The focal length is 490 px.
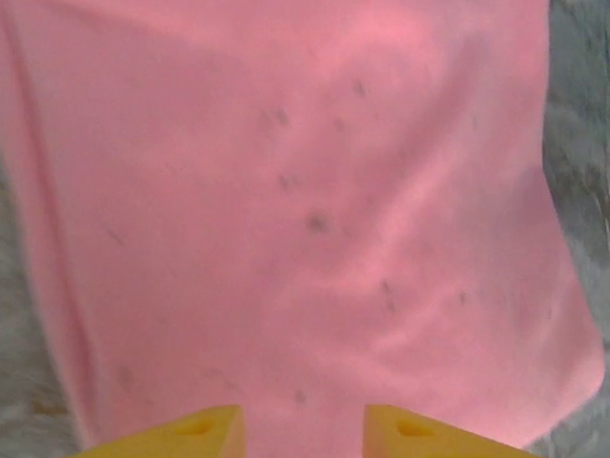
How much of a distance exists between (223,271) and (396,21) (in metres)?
0.112

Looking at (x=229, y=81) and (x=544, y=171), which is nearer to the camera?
(x=229, y=81)

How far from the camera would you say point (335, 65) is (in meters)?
0.167

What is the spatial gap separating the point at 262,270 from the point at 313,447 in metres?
0.054

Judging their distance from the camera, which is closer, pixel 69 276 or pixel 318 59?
pixel 69 276

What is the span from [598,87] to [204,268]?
0.241m

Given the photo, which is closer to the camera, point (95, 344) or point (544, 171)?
point (95, 344)

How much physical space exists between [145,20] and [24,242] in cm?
7.3

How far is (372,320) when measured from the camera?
0.157 m

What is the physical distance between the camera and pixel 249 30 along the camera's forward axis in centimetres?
15.9

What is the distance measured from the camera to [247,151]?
0.496ft

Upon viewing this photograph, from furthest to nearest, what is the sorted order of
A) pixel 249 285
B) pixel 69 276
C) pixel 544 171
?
pixel 544 171, pixel 249 285, pixel 69 276

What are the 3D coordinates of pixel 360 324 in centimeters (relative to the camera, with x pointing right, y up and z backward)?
(1.8, -3.0, -15.5)

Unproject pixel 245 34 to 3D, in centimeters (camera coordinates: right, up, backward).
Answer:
(-1.9, 6.2, -15.9)

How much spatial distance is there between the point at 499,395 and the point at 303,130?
0.396 ft

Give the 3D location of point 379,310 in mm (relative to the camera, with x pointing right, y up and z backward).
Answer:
(24, -27, -159)

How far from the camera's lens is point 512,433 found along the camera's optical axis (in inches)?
7.11

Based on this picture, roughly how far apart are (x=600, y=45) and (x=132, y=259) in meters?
0.276

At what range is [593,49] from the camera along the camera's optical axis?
0.881 feet

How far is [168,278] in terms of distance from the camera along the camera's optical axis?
135 millimetres

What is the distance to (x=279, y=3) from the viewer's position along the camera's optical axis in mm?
164

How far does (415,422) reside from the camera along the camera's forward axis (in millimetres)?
81

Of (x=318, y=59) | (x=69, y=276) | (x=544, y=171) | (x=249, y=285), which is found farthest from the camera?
(x=544, y=171)
